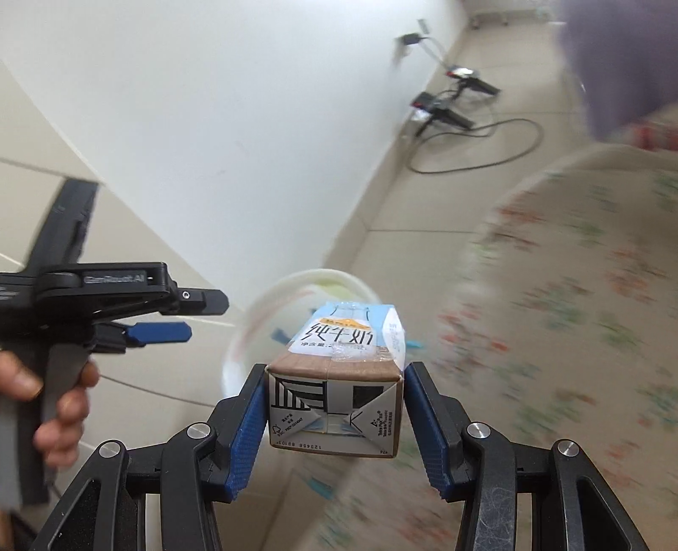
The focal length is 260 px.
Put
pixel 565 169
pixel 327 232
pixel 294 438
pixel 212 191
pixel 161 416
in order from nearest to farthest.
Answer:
pixel 294 438 → pixel 565 169 → pixel 161 416 → pixel 212 191 → pixel 327 232

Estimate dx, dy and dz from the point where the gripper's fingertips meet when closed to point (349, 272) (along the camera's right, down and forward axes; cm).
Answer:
(2.7, -7.0, 66.8)

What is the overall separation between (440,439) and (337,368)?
0.144ft

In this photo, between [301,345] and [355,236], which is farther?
[355,236]

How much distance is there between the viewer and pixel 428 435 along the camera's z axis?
75mm

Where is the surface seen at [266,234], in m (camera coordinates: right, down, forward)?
(-0.154, -0.105, 0.559)

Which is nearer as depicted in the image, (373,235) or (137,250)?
(137,250)

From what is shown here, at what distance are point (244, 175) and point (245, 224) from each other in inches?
3.98

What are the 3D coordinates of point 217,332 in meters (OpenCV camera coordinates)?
(-0.180, 0.071, 0.373)

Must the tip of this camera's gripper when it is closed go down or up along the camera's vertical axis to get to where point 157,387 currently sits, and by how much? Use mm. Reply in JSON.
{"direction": "down", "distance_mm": 99}

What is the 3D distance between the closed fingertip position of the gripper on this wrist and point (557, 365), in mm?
166

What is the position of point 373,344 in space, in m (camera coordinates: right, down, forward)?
(0.015, 0.026, 0.118)

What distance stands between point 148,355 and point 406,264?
0.620 m

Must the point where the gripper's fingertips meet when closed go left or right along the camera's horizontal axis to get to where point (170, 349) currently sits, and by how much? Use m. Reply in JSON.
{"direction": "left", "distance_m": 0.226}

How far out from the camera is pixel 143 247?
0.311 meters

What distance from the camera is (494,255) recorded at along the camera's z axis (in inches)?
9.12

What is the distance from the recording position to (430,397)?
8.6 cm

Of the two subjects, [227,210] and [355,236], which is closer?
[227,210]

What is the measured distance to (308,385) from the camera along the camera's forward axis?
9.4 cm

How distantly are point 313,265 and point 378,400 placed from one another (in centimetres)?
59.6

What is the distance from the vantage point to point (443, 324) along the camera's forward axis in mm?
223

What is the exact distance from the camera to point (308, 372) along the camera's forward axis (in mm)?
95

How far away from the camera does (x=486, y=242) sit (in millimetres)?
244

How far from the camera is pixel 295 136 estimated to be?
583 mm

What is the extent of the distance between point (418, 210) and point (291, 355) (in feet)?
2.613

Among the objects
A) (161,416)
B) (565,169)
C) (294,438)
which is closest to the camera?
(294,438)

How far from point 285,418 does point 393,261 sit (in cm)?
68.0
